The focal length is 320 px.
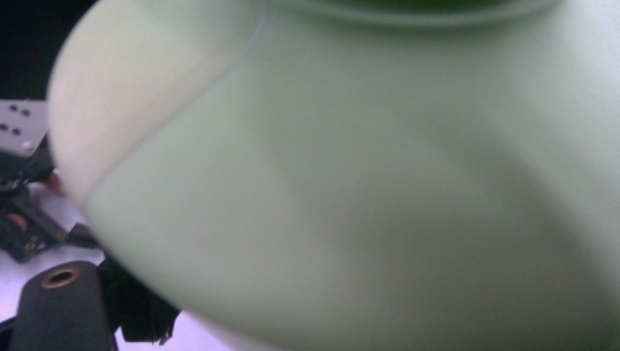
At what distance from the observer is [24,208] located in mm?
268

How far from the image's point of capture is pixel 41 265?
0.28 metres

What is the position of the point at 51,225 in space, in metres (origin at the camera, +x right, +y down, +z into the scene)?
(-0.223, 0.044, 0.273)

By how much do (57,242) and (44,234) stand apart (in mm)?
11

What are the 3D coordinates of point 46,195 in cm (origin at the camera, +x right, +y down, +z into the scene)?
(-26.5, 2.0, 31.8)

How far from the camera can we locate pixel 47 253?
285 mm

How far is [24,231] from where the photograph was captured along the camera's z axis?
263 millimetres

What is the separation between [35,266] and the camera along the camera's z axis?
27.8 centimetres

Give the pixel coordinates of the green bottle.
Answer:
(366, 182)

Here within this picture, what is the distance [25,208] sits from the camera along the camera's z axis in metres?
0.27

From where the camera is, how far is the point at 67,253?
28.4 centimetres

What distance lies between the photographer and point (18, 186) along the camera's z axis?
10.65 inches
